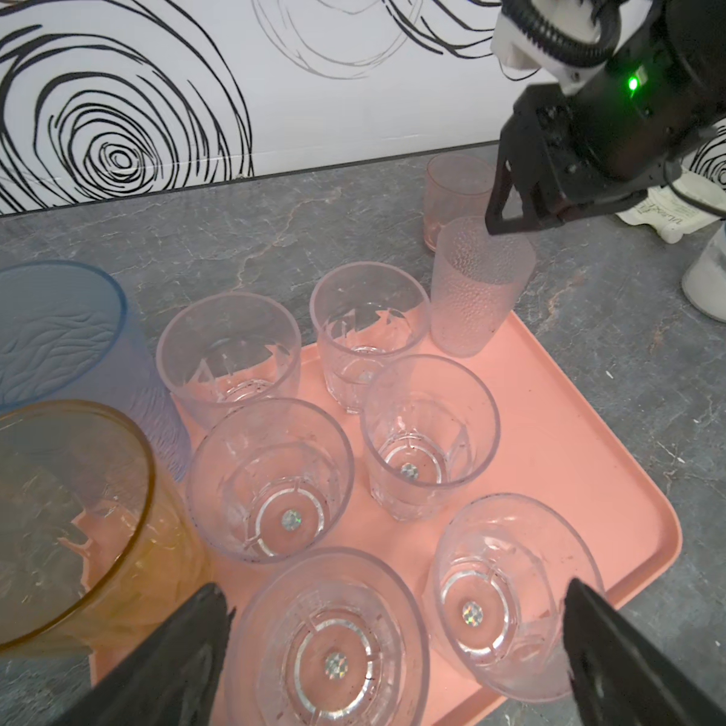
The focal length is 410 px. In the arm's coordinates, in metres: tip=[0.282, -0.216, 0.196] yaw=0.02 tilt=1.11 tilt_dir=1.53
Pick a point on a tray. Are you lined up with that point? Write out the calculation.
Tray: pixel (564, 460)
Going straight down, the gripper lands at: (356, 658)
Error right in the picture ≈ 0.164 m
Error up in the picture ≈ 0.127 m
Picture right, in the arm's axes = (cos(yaw), sin(yaw)) = (cos(0.02), sin(0.02)) = (1.000, 0.020)
Picture up, in the arm's axes = (-sin(yaw), cos(yaw)) = (-0.020, 1.000)
Move = error right · picture right + error up · picture up = 0.164 · (1.000, 0.020) + 0.127 · (-0.020, 1.000) = (0.161, 0.130) m
Goal = tip + move = (0.282, -0.216) + (0.161, 0.130) = (0.443, -0.086) m
Distance to move = √(0.161² + 0.130²) = 0.207 m
Lined up (within 0.02 m)? 0.207 ≥ 0.02, so no
